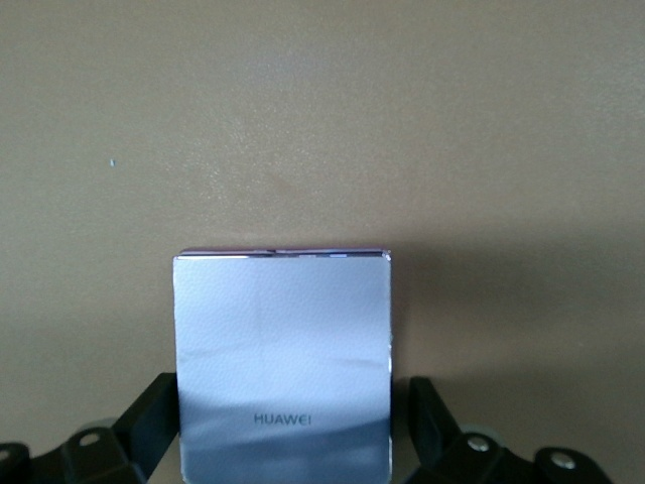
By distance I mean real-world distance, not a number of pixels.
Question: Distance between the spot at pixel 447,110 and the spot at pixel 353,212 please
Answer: 1.9 inches

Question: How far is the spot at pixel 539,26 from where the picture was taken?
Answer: 5.3 inches

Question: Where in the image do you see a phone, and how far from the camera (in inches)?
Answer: 281,352, 5.1 inches

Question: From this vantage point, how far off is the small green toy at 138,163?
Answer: I don't see a small green toy.

